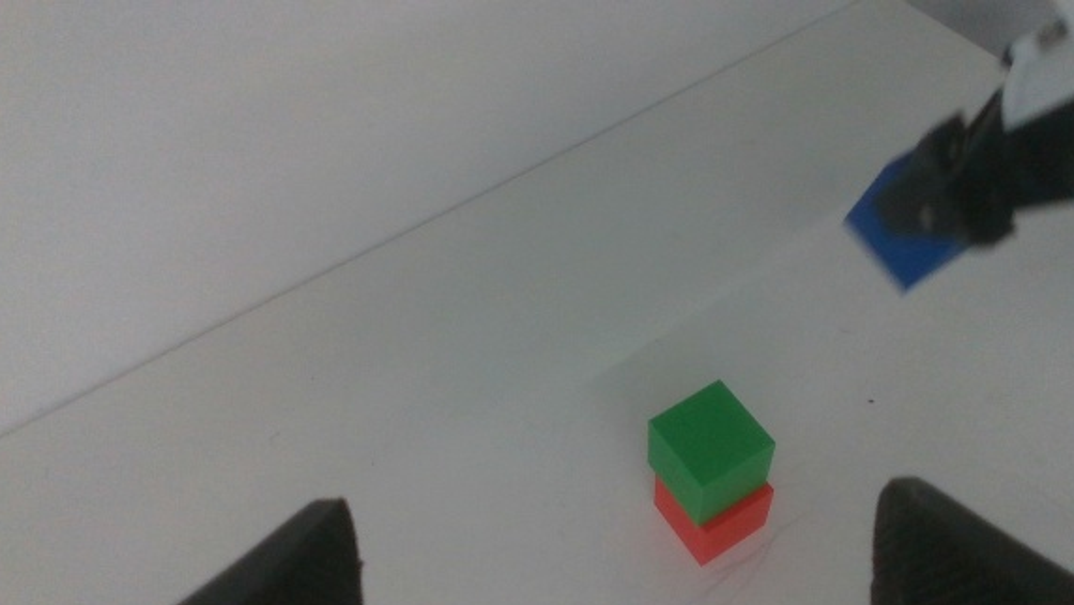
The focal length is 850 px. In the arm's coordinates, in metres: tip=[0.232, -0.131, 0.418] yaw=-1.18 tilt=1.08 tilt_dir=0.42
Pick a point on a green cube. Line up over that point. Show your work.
Green cube: at (710, 442)
Spot straight below the gripper: below the image
Error right in the image: about 0.039 m
Error up in the image: about 0.191 m
Image right, in the arm's axes = (cos(yaw), sin(yaw)) = (cos(-1.18), sin(-1.18)) = (0.381, -0.925)
Image up, in the arm's axes = (-sin(yaw), cos(yaw)) = (0.925, 0.381)
Move = error right * image right + error up * image up = 0.039 * (0.381, -0.925) + 0.191 * (0.925, 0.381) = (0.192, 0.037) m
Goal = tip + move = (0.232, -0.131) + (0.192, 0.037) = (0.424, -0.094) m
Distance to move = sqrt(0.192^2 + 0.037^2) = 0.196 m
Lined up before moving (within 0.02 m)? 0.196 >= 0.02, so no
